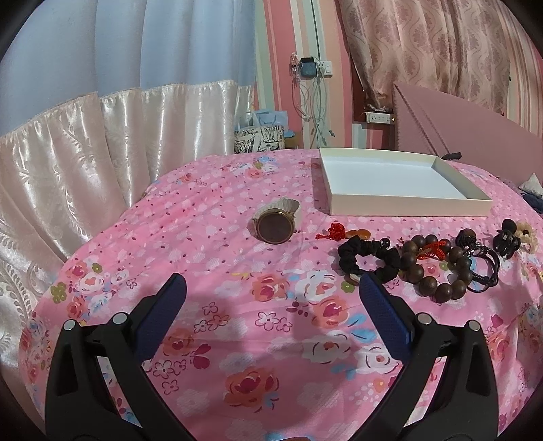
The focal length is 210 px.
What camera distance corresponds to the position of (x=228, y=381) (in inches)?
4.42

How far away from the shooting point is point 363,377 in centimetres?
10.4

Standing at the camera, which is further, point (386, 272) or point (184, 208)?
point (184, 208)

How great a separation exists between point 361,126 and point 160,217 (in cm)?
116.0

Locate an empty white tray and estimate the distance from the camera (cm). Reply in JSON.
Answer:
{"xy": [407, 207], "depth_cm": 25.6}

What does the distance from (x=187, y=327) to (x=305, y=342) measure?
10.1 cm

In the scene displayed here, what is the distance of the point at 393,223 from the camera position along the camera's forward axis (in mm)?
256

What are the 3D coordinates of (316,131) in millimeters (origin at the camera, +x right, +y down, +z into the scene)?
(258, -492, 1125)

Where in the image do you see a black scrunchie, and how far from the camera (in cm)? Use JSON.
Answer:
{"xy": [368, 260], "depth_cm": 20.6}

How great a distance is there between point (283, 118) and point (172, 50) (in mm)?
795

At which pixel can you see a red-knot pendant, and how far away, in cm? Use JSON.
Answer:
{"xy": [334, 232], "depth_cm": 23.9}

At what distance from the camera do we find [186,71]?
0.460 metres

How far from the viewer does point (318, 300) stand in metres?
0.172

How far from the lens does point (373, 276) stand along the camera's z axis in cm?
9.8

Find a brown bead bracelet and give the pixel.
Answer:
(438, 271)

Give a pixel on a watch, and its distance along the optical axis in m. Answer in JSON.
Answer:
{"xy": [276, 226], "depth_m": 0.243}

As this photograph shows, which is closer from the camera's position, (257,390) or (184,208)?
(257,390)

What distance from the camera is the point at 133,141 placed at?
0.346 m

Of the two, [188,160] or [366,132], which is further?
[366,132]

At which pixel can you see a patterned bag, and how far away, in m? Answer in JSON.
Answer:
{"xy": [260, 139], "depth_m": 0.790}

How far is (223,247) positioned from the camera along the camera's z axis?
24.4cm

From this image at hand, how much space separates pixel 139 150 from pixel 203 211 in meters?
0.242

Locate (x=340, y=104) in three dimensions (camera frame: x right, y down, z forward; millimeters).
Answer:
(390, -631, 1018)
